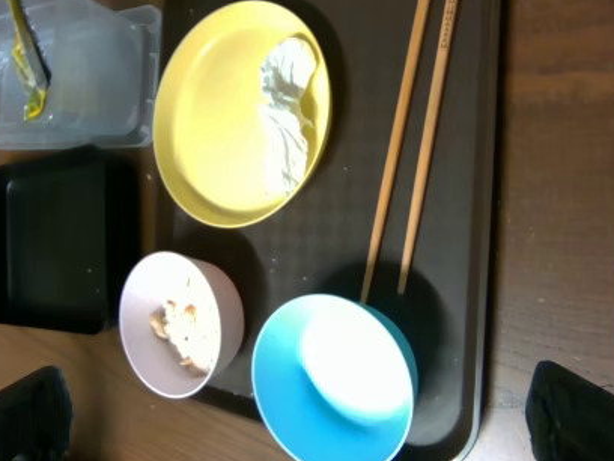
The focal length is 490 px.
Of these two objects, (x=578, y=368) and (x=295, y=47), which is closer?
(x=578, y=368)

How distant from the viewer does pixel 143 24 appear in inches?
18.56

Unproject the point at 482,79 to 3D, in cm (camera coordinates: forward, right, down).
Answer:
(31.3, 11.1, -9.6)

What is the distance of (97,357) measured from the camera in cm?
51.6

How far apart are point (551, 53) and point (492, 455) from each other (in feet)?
0.82

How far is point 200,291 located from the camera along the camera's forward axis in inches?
16.79

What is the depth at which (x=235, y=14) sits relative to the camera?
0.40 meters

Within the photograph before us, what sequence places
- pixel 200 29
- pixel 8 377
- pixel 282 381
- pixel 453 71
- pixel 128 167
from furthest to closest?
pixel 8 377
pixel 128 167
pixel 200 29
pixel 282 381
pixel 453 71

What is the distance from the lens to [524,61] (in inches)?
11.98

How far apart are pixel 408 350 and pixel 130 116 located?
0.34 m

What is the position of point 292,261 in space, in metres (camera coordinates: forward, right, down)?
(0.387, -0.012, 0.024)

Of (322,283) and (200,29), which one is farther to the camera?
(200,29)

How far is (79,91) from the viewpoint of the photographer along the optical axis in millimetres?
416

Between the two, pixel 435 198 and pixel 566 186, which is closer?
pixel 566 186

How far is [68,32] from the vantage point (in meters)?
0.40

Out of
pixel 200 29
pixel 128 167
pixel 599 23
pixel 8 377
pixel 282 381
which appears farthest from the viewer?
pixel 8 377

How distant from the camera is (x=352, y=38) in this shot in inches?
14.22

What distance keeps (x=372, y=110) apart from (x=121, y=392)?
375mm

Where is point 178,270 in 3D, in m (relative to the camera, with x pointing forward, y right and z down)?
(0.422, -0.112, 0.035)

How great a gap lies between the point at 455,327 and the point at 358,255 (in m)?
0.08

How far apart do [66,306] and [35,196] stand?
143 millimetres

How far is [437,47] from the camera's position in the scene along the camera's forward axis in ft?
1.07

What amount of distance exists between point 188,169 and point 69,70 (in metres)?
0.13
